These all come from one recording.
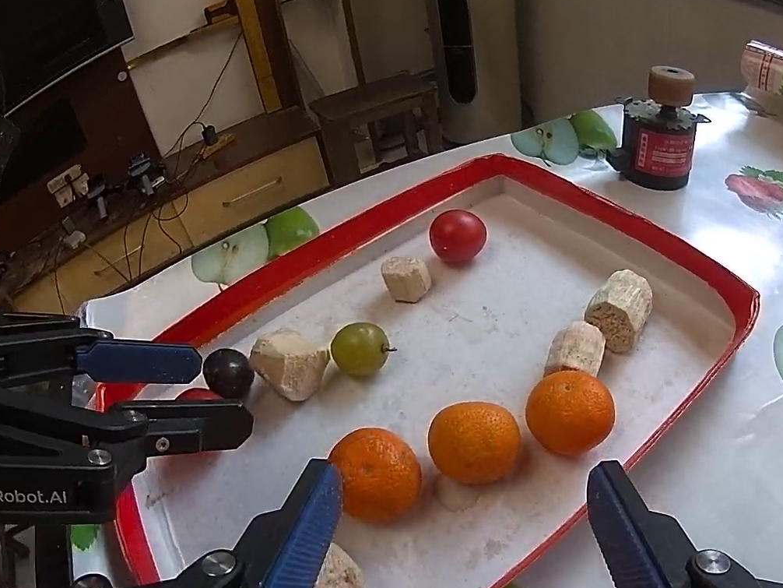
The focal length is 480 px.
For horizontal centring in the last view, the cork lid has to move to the left.
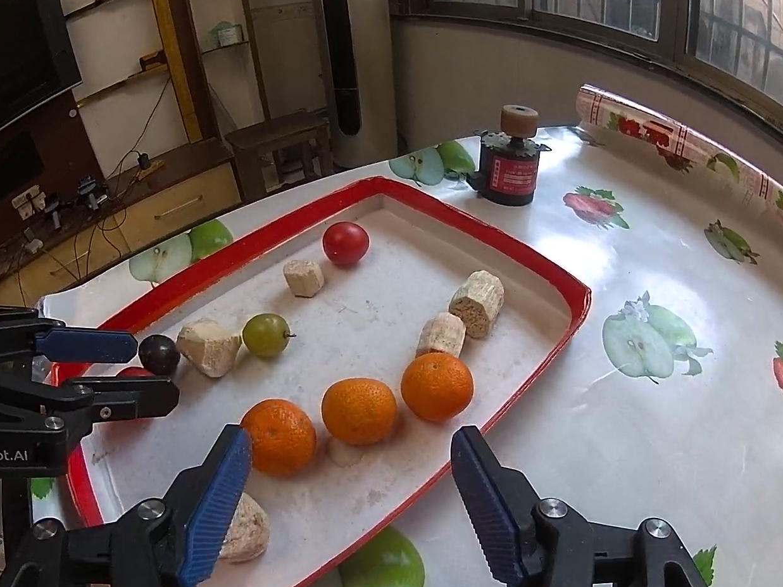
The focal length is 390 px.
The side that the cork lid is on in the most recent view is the right.
